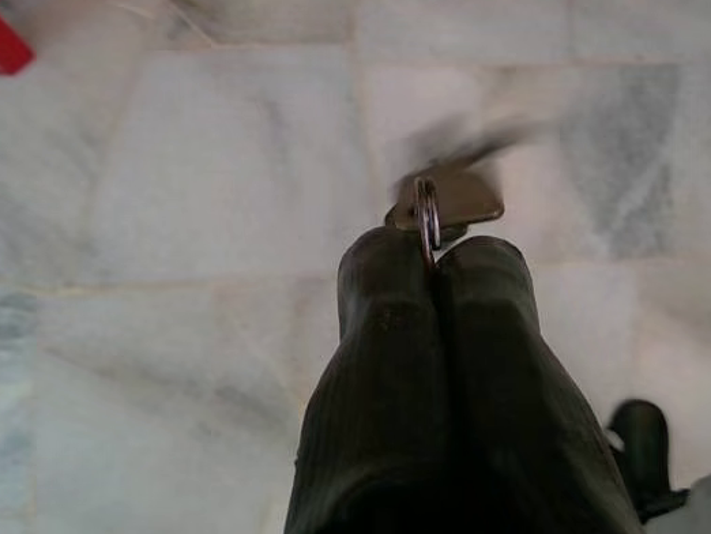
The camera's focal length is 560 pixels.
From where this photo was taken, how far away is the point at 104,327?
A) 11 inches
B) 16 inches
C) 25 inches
C
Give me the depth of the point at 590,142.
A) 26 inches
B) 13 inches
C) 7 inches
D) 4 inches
A
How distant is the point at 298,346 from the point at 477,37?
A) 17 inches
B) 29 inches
A
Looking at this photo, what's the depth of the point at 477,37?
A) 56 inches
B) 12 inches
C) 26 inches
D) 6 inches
C
